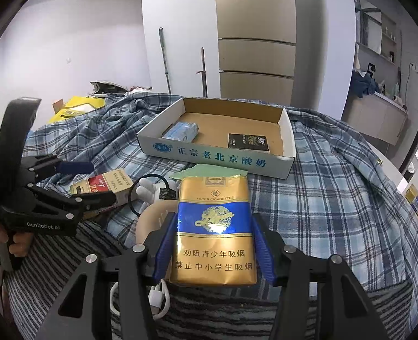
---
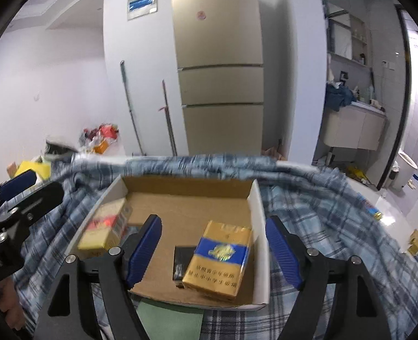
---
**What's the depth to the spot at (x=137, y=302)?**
13.4 centimetres

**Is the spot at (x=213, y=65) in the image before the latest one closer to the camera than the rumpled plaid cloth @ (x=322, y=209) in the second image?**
no

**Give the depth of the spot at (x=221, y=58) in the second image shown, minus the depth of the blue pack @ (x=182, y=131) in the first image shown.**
56.0 centimetres

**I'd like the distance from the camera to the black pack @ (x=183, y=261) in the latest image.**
16.5 centimetres

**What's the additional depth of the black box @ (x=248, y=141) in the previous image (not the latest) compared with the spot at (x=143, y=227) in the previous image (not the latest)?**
13.7 centimetres

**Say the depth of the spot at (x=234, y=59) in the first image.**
95.3 centimetres

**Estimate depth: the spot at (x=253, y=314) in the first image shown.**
7.9 centimetres

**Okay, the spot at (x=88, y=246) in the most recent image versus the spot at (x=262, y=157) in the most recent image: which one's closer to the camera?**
the spot at (x=88, y=246) in the most recent image

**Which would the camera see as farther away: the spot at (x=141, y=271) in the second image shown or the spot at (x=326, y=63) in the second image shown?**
the spot at (x=326, y=63) in the second image shown

